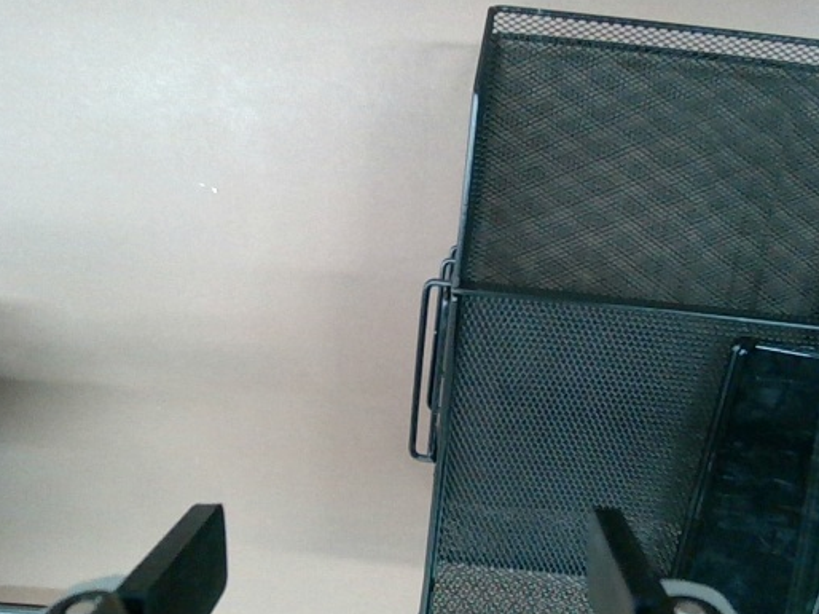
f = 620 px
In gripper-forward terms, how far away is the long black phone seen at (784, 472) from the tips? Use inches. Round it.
5 inches in the pointing direction.
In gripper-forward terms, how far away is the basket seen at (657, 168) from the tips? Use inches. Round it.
10 inches in the pointing direction.
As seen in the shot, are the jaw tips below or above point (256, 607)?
In the shot, the jaw tips are above point (256, 607).
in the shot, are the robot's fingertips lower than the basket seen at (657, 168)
Yes.
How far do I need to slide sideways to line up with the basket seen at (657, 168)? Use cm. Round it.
14 centimeters right, more or less.
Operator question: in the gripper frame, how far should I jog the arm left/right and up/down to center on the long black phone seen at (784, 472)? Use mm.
Shift 169 millimeters right and 37 millimeters down.
